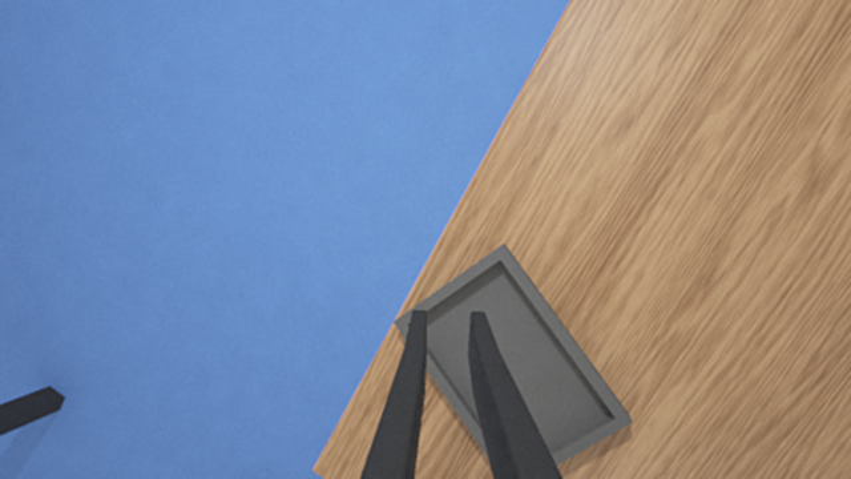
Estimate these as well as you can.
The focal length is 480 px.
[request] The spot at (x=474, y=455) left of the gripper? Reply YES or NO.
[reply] NO
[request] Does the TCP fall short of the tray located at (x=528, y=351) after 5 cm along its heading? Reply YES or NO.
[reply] YES
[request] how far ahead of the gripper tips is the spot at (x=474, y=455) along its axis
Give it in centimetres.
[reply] 6.4
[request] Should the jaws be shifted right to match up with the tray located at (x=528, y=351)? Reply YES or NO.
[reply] YES
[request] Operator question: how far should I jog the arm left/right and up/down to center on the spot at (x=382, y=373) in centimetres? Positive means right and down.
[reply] (-3.3, +8.9)
